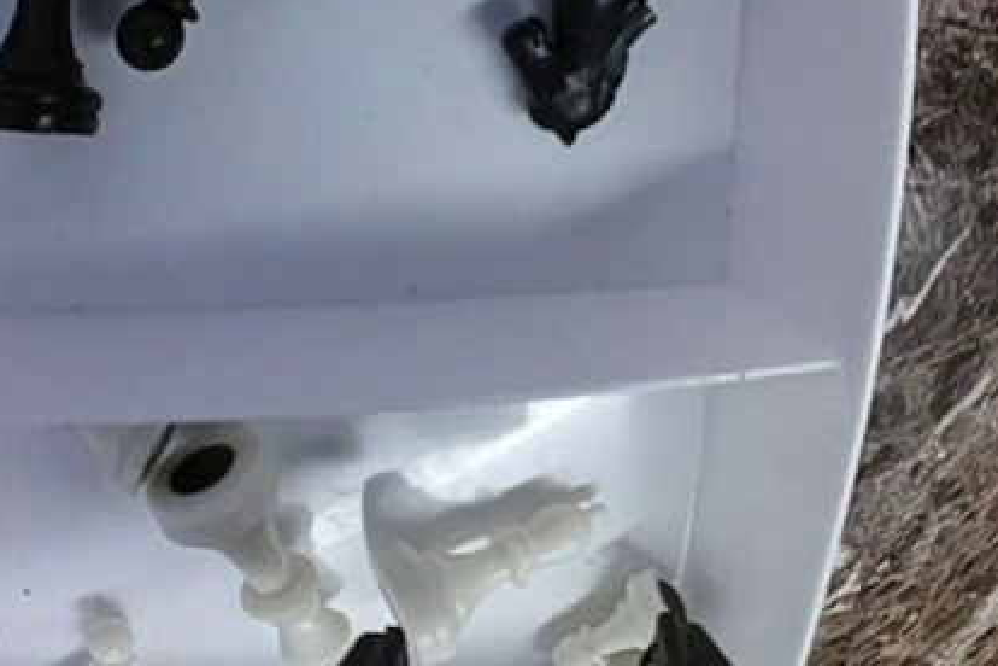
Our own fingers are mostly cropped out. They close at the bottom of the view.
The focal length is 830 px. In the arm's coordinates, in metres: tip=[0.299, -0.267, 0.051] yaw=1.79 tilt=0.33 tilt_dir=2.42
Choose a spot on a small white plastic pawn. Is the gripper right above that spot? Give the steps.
Small white plastic pawn: at (589, 650)
Going straight down, the gripper lands at: (477, 535)
Error right in the picture ≈ 0.018 m
Error up in the picture ≈ -0.028 m
Picture right, in the arm's axes = (cos(yaw), sin(yaw)) = (cos(1.79), sin(1.79)) = (-0.217, 0.976)
Picture up, in the arm's axes = (-sin(yaw), cos(yaw)) = (-0.976, -0.217)
Move = error right × picture right + error up × picture up = 0.018 × (-0.217, 0.976) + (-0.028) × (-0.976, -0.217) = (0.023, 0.024) m
Goal = tip + move = (0.299, -0.267) + (0.023, 0.024) = (0.322, -0.243) m
Distance to move = √(0.023² + 0.024²) = 0.033 m
Lined up (within 0.02 m)? 0.033 ≥ 0.02, so no
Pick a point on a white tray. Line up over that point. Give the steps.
White tray: at (321, 228)
Going straight down, the gripper lands at: (477, 535)
Error right in the picture ≈ -0.019 m
Error up in the picture ≈ 0.049 m
Picture right, in the arm's axes = (cos(yaw), sin(yaw)) = (cos(1.79), sin(1.79)) = (-0.217, 0.976)
Picture up, in the arm's axes = (-sin(yaw), cos(yaw)) = (-0.976, -0.217)
Move = error right × picture right + error up × picture up = -0.019 × (-0.217, 0.976) + 0.049 × (-0.976, -0.217) = (-0.044, -0.029) m
Goal = tip + move = (0.299, -0.267) + (-0.044, -0.029) = (0.255, -0.296) m
Distance to move = √((-0.044)² + (-0.029)²) = 0.053 m
Lined up already (within 0.02 m)? 0.053 ≥ 0.02, so no
